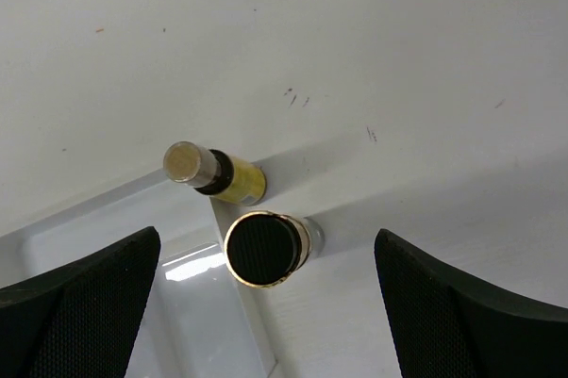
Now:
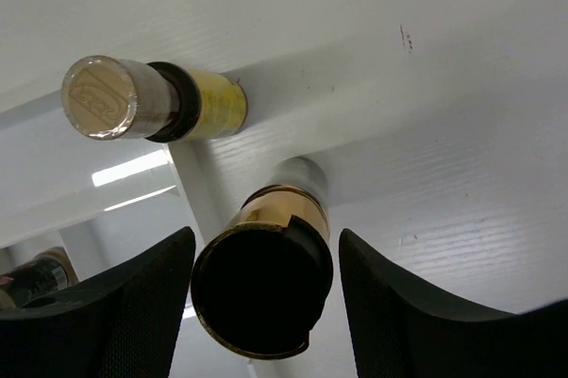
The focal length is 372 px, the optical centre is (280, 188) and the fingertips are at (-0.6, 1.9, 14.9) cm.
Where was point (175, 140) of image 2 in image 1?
[215, 195]
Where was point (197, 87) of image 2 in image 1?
[232, 163]
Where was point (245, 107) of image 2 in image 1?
[265, 184]
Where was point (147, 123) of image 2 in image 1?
[203, 178]
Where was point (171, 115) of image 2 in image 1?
[215, 177]
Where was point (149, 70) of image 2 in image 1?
[207, 150]
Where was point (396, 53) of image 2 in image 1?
[367, 145]
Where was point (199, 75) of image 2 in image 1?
[235, 158]
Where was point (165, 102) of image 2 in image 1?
[214, 168]
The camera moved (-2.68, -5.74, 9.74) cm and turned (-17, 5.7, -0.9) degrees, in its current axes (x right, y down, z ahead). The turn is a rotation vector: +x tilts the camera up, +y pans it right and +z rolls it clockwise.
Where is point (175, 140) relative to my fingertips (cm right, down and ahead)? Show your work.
Match in image 1: (215, 195)
Lens distortion: small
Without the rotation = (215, 195) rotated by (17, -5.7, 0.9) degrees = (173, 79)
Disparity in y = 79 - 140 = -61 px
Pixels from centre = 79 - 188 = -109 px
Depth = (focal length × move down - pixels from centre × move ahead) / disparity = (372 × (-5.74) - (-109) × 9.74) / (-61) = (-2135.28 - (-1061.66)) / (-61) = -1073.62 / (-61) = 17.6 cm
Right of the camera = (x - centre x) × depth / focal length = (175 - 280) × 17.6 / 372 = -5.0 cm
Down from the camera = (y - centre y) × depth / focal length = (140 - 188) × 17.6 / 372 = -2.3 cm
From the fingertips = (right, down, depth) - fingertips = (-5.0, -2.3, 17.6) - (-0.6, 1.9, 14.9) = (-4.4, -4.2, 2.7) cm
Is that point where the fingertips would close? no
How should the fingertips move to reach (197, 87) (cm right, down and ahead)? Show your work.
Match in image 1: (232, 163)
Lens distortion: small
Without the rotation = (232, 163) rotated by (17, -5.7, 0.9) degrees = (190, 43)
Disparity in y = 43 - 87 = -44 px
Pixels from centre = 43 - 188 = -145 px
Depth = (focal length × move down - pixels from centre × move ahead) / disparity = (372 × (-5.74) - (-145) × 9.74) / (-44) = (-2135.28 - (-1412.3)) / (-44) = -722.98 / (-44) = 16.4 cm
Right of the camera = (x - centre x) × depth / focal length = (197 - 280) × 16.4 / 372 = -3.7 cm
Down from the camera = (y - centre y) × depth / focal length = (87 - 188) × 16.4 / 372 = -4.5 cm
From the fingertips = (right, down, depth) - fingertips = (-3.7, -4.5, 16.4) - (-0.6, 1.9, 14.9) = (-3.1, -6.4, 1.5) cm
Is that point where the fingertips would close? no
